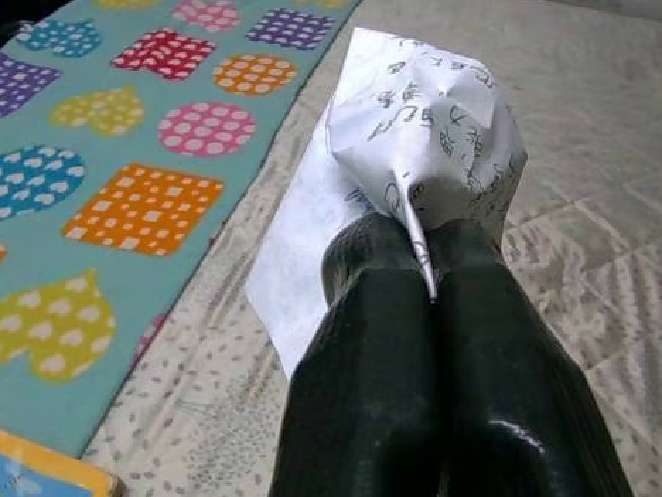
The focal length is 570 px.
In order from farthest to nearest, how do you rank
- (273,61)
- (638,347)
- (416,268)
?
(273,61) → (638,347) → (416,268)

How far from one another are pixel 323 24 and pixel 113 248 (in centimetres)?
59.8

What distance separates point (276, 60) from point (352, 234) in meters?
0.89

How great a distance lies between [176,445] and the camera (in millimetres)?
472

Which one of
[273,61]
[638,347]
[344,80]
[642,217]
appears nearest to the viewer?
[344,80]

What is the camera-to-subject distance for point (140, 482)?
1.484 feet

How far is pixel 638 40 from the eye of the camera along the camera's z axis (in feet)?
3.49

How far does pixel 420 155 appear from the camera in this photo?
0.302 feet

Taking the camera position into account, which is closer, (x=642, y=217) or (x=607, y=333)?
(x=607, y=333)

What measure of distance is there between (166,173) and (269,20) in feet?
1.45

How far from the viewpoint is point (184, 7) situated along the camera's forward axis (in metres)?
1.02

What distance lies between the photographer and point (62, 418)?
0.48 meters

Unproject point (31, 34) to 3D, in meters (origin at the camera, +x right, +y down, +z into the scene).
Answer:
(-0.468, -0.336, 0.928)

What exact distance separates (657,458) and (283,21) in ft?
2.83

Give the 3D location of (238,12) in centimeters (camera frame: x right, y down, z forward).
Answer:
(-16.4, -41.9, 102.3)

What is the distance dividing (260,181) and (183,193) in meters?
0.09

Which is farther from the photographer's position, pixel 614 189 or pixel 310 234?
pixel 614 189

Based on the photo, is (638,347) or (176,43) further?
(176,43)

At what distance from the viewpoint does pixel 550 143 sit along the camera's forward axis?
796 millimetres

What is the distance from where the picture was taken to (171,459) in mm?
465

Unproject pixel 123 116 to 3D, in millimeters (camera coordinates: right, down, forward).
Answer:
(-276, -176, 789)

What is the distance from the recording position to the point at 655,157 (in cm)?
78.4

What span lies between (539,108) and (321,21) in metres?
0.42
